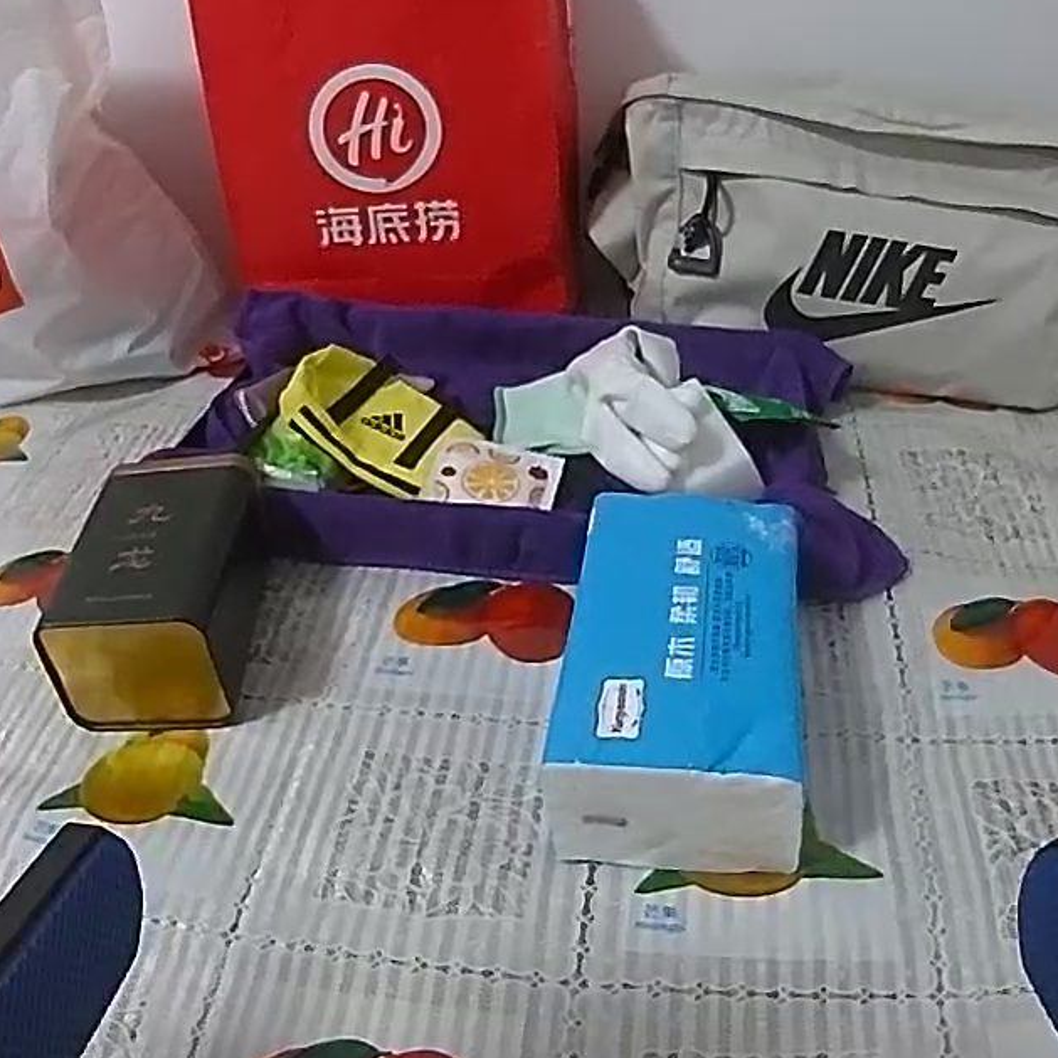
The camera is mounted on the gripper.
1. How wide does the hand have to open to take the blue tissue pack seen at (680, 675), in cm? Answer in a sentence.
The blue tissue pack seen at (680, 675) has a width of 8.6 centimetres.
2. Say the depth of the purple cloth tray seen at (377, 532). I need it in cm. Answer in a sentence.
Looking through the camera, the purple cloth tray seen at (377, 532) is about 49.2 centimetres away.
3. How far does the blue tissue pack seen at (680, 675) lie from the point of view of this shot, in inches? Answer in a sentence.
From the viewpoint of this photo, the blue tissue pack seen at (680, 675) is 14.0 inches away.
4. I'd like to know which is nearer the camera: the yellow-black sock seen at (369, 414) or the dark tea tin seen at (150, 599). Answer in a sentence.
Comparing how far the yellow-black sock seen at (369, 414) and the dark tea tin seen at (150, 599) are from the camera, the nearer is the dark tea tin.
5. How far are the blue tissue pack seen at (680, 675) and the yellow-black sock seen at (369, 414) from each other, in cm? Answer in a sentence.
Measured point to point, the blue tissue pack seen at (680, 675) and the yellow-black sock seen at (369, 414) are 26.7 centimetres apart.
